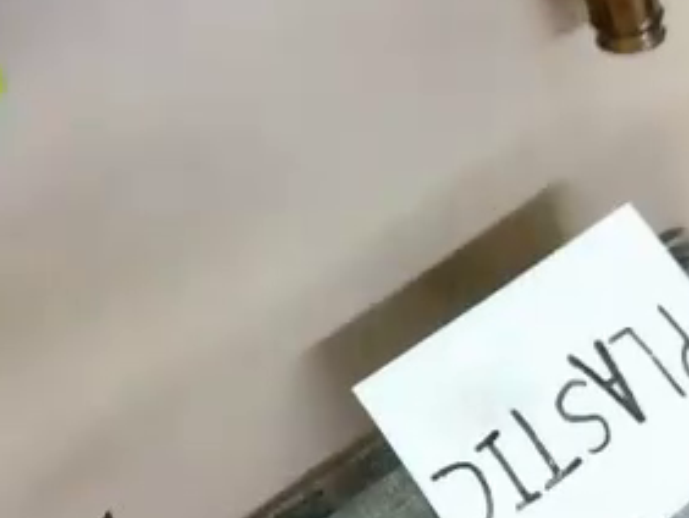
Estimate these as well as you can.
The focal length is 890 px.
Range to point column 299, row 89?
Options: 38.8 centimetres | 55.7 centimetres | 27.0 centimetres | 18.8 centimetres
27.0 centimetres
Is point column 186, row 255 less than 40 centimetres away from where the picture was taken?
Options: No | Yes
Yes
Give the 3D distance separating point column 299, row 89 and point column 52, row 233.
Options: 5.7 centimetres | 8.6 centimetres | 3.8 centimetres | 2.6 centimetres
8.6 centimetres
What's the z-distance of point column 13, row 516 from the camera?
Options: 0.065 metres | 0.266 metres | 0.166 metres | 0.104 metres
0.266 metres
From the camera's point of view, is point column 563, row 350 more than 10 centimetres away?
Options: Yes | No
Yes
